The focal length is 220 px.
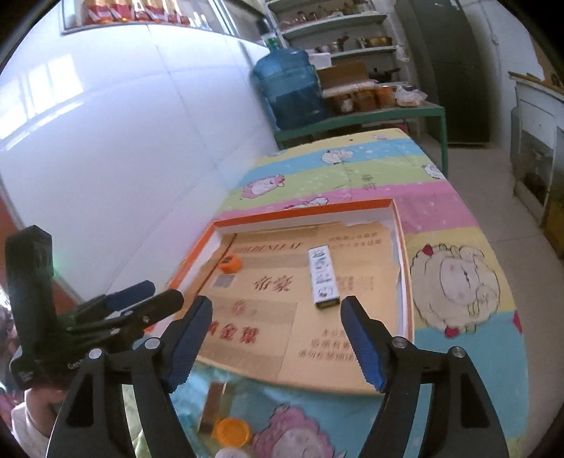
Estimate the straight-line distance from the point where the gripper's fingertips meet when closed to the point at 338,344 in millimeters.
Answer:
91

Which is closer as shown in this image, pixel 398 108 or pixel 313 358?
pixel 313 358

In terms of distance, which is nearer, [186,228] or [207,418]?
[207,418]

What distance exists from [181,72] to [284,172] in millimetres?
410

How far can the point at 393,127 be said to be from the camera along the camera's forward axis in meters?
1.21

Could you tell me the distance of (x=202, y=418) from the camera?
14.1cm

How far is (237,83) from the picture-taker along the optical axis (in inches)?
26.11

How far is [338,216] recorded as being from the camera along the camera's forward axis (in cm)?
29.5

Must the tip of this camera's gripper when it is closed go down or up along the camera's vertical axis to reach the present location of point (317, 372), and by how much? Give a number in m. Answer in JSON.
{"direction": "down", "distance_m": 0.078}

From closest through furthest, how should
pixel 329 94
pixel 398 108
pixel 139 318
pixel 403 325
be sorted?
pixel 139 318
pixel 403 325
pixel 398 108
pixel 329 94

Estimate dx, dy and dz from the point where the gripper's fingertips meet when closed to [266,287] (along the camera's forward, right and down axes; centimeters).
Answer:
(12.5, -1.5, 1.9)

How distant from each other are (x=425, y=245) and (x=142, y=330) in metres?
0.29

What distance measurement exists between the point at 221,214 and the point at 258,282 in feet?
0.85

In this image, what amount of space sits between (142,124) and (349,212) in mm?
418

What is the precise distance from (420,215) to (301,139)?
872 mm

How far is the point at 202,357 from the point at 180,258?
24.7 cm

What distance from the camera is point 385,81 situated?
4.512 feet

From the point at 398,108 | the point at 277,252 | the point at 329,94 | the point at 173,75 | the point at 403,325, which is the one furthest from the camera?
the point at 329,94

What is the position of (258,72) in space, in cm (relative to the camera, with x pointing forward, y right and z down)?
(76.5, -9.0, -76.3)

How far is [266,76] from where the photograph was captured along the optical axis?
770mm

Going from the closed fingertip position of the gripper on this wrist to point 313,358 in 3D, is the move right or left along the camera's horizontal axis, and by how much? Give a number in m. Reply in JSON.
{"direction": "right", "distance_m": 0.031}

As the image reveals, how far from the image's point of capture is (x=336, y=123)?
817 millimetres

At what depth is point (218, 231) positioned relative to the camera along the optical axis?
38.5cm

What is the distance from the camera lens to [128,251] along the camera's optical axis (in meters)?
0.30

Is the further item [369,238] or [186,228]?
[186,228]

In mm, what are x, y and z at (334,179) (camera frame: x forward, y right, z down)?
(414, 113, -124)

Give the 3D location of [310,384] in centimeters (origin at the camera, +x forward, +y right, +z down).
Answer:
(15.6, 2.8, 12.2)
